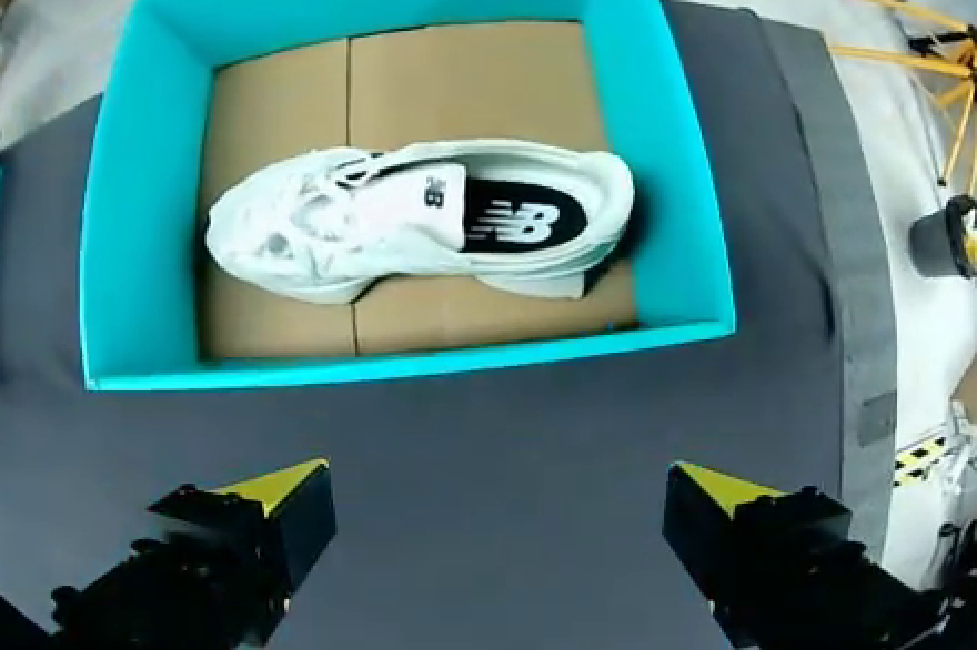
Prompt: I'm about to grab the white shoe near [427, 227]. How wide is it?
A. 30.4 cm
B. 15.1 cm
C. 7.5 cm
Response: C.

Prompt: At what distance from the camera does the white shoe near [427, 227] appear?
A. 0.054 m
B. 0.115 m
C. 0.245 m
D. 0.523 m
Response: C.

